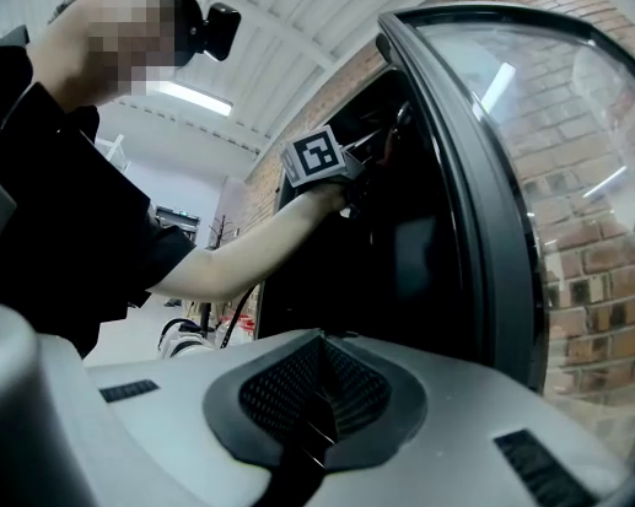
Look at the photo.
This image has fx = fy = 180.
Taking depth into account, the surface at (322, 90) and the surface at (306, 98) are 35 cm apart.
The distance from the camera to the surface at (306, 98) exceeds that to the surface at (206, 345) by 73 cm.
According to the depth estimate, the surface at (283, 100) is 178 cm from the camera.
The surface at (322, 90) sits 123 cm from the camera.
